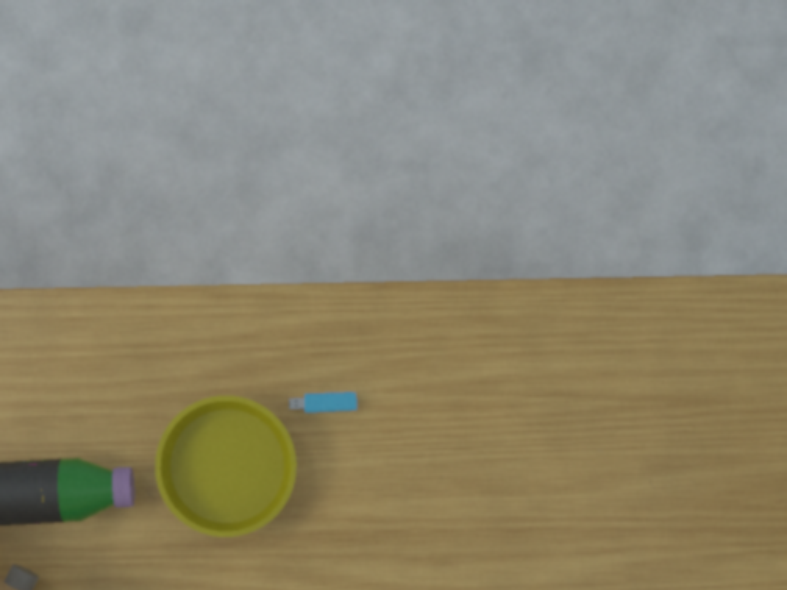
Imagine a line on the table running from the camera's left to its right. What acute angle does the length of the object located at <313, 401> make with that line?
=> 3 deg
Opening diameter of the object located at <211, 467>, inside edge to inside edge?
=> 4 inches
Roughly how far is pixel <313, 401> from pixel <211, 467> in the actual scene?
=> 4 inches
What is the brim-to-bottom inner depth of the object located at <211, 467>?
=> 1 inch
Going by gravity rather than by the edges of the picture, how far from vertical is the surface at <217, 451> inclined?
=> 90 deg
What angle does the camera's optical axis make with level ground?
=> 82 deg
